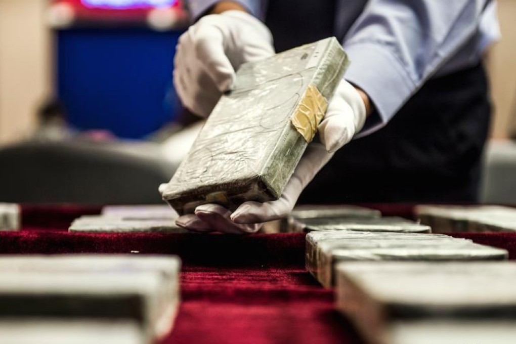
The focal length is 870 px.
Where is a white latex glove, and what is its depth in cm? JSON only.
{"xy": [304, 172], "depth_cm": 83.7}
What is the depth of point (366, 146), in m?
1.062
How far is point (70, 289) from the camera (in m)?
0.545
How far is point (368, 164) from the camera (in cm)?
106.6
